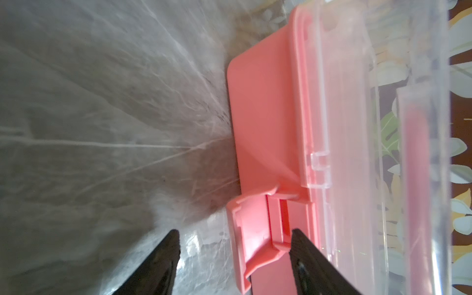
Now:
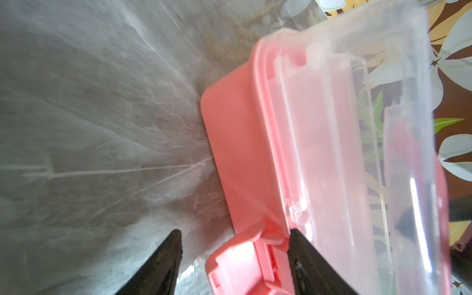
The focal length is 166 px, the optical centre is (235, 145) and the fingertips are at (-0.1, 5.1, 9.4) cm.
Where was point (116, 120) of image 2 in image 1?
[109, 88]
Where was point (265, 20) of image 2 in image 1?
[266, 14]
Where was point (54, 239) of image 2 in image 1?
[31, 216]
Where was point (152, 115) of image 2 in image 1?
[150, 88]
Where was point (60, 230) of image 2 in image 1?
[39, 207]
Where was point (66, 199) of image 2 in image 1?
[47, 171]
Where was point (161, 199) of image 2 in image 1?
[157, 181]
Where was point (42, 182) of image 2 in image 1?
[18, 147]
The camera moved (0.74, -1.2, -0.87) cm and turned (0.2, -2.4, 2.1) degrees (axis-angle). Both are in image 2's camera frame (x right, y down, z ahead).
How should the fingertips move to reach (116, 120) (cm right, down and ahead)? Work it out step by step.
Match in image 1: (109, 88)
Lens distortion: small
Corrected for the turn = (109, 88) rotated by (-0.2, 2.4, -2.1) degrees = (118, 95)
Shift in y = 95 - 120 = -25 px
Pixels from centre = 95 - 145 = -50 px
Depth = (focal length * move down - pixels from centre * move ahead) / shift = (166 * (-1.2) - (-50) * (-0.87)) / (-25) = (-199.2 - 43.5) / (-25) = -242.7 / (-25) = 9.7 cm
Right of the camera = (x - centre x) * depth / focal length = (116 - 235) * 9.7 / 166 = -7.0 cm
Down from the camera = (y - centre y) * depth / focal length = (120 - 145) * 9.7 / 166 = -1.5 cm
Offset = (right, down, depth) - fingertips = (-7.0, -1.5, 9.7) - (-0.1, 5.1, 9.4) = (-6.9, -6.6, 0.3) cm
Would closing now pinch that exact spot? no
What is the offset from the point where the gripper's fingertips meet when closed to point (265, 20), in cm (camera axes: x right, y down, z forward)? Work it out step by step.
Match in image 1: (266, 14)
Lens distortion: small, but non-square pixels can throw off triangulation
Depth by eye ~ 22.2 cm
Right of the camera ~ 4.1 cm
Down from the camera ~ -15.8 cm
Offset = (right, down, depth) - fingertips = (4.1, -15.8, 22.2) - (-0.1, 5.1, 9.4) = (4.2, -20.9, 12.8) cm
Would closing now pinch that exact spot? no
